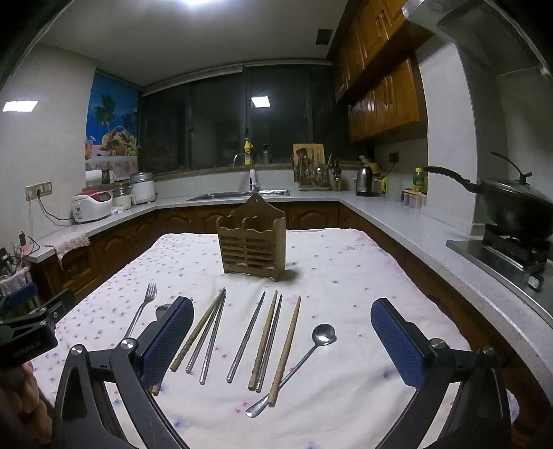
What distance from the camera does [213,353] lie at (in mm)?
265

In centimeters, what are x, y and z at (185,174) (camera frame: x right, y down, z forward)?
(-98.9, -63.9, 198.9)

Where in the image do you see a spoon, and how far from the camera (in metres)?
[308,356], 0.261 metres

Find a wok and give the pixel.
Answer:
(512,204)

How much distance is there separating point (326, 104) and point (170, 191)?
1882 mm

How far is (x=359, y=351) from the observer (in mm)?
258

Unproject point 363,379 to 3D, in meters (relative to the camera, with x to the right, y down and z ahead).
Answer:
(0.105, 0.181, 0.209)

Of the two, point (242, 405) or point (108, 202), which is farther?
point (108, 202)

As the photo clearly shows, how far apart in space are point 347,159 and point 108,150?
2480 mm

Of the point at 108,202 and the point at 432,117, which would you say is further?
the point at 108,202

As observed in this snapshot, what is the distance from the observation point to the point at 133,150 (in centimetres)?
189.7

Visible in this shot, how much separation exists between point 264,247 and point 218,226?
12.1 centimetres

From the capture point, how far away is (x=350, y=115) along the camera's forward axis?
69.09 inches

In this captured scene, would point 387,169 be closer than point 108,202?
No

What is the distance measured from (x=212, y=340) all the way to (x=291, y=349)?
0.400 feet

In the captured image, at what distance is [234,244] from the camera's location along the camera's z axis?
48.5 cm

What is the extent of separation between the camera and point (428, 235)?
56.6 centimetres

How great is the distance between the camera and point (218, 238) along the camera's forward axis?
49.2 cm

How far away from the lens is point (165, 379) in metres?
0.21
